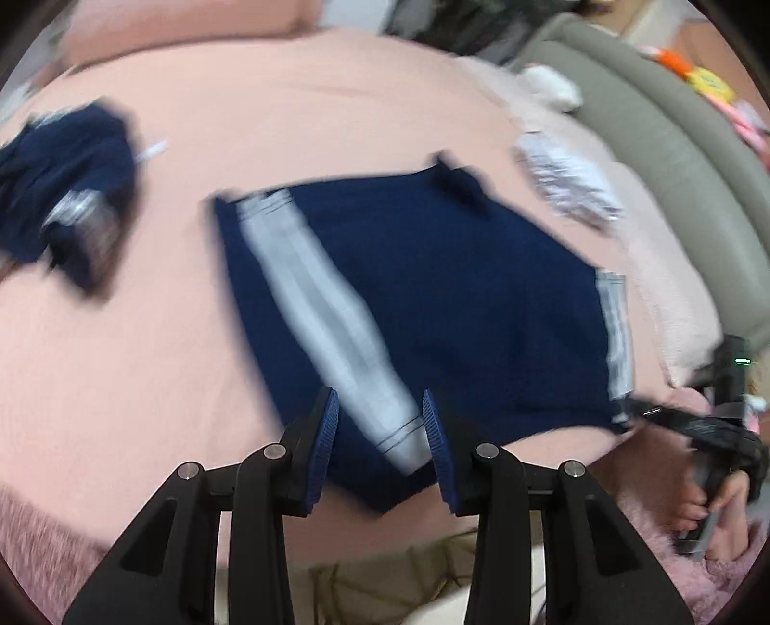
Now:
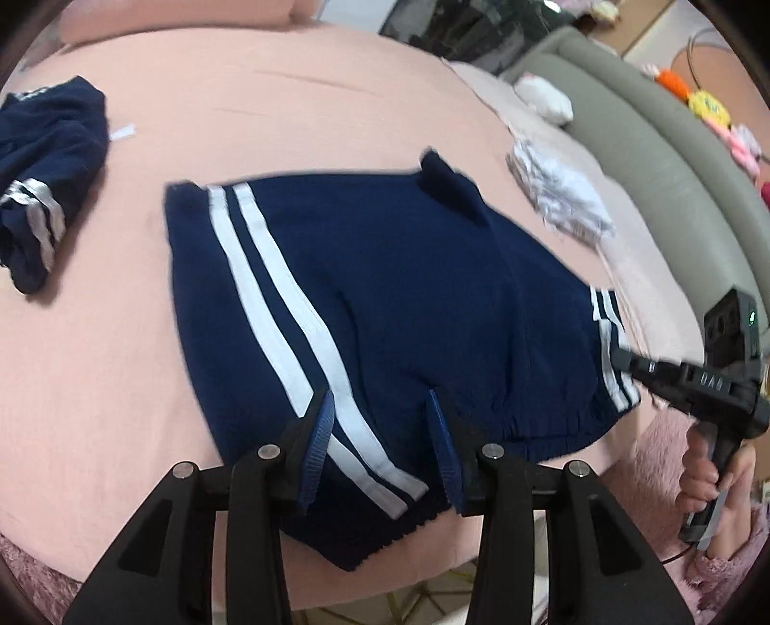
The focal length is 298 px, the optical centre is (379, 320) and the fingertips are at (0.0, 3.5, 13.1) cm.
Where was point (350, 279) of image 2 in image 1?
[379, 275]
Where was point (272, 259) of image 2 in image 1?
[308, 256]
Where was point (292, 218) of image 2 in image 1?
[323, 223]
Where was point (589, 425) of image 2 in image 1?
[596, 401]
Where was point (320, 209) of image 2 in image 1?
[348, 214]
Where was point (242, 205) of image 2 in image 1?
[281, 209]
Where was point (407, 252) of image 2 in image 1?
[426, 248]
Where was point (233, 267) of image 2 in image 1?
[276, 264]
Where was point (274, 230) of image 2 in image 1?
[309, 230]
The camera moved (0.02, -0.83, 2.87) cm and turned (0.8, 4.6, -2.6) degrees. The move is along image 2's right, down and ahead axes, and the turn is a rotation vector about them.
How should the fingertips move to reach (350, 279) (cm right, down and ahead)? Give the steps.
Match in image 1: (379, 275)
Lens distortion: small
Corrected for the turn = (379, 275) rotated by (-0.8, -4.6, 2.6) degrees = (357, 279)
Disparity in x = 357 - 350 = 7 px, too small to triangulate
Estimated depth ~ 15.6 cm
Right of the camera = (x - centre x) * depth / focal length = (350 - 379) * 15.6 / 298 = -1.5 cm
Down from the camera = (y - centre y) * depth / focal length = (279 - 320) * 15.6 / 298 = -2.1 cm
From the fingertips = (right, down, depth) - fingertips = (-1.5, -2.1, 15.6) - (0.0, 3.5, 13.1) = (-1.5, -5.6, 2.5) cm
Between the fingers? no
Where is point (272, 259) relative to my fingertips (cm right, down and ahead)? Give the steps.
Match in image 1: (308, 256)
Lens distortion: too large to triangulate
Estimated depth ~ 15.1 cm
Right of the camera ~ -5.8 cm
Down from the camera ~ -3.3 cm
From the fingertips = (right, down, depth) - fingertips = (-5.8, -3.3, 15.1) - (0.0, 3.5, 13.1) = (-5.8, -6.8, 2.0) cm
Between the fingers? no
